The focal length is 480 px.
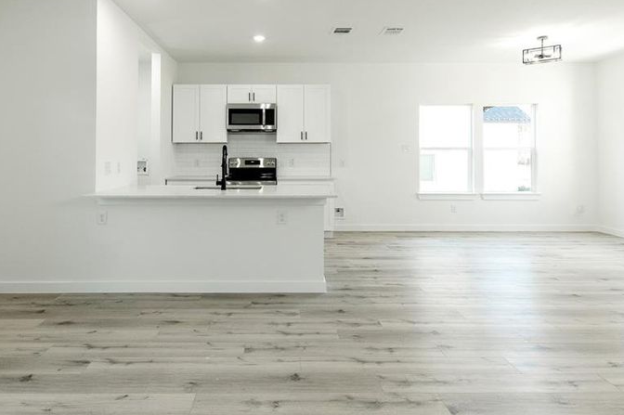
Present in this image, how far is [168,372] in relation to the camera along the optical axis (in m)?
2.39

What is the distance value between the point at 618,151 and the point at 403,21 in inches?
167

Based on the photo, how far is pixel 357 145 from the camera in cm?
749

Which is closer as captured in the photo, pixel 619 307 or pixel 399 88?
pixel 619 307

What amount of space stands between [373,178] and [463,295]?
12.3 feet

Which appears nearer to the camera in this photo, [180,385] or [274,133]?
[180,385]

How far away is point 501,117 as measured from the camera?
25.4 feet

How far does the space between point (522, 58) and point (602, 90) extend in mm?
1905

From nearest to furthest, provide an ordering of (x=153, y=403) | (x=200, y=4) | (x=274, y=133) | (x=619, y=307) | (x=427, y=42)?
1. (x=153, y=403)
2. (x=619, y=307)
3. (x=200, y=4)
4. (x=427, y=42)
5. (x=274, y=133)

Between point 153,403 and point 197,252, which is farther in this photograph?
point 197,252

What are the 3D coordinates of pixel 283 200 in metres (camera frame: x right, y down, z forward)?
(-0.24, -0.06, 3.97)

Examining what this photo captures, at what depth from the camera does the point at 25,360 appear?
2.49 metres

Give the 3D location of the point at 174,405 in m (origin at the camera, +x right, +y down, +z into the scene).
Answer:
(-0.60, 0.85, 2.07)

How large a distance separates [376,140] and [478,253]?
250 centimetres

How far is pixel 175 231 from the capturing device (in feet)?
13.0

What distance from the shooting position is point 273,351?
272cm

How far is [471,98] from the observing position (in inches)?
299

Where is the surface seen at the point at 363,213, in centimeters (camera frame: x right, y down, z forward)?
(79, 8, 757)

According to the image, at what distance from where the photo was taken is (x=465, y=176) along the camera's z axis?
780 cm

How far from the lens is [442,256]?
566cm

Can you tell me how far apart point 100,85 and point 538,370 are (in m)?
3.74

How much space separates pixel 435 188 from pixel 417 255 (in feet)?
7.75

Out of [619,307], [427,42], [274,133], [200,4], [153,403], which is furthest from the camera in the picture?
[274,133]
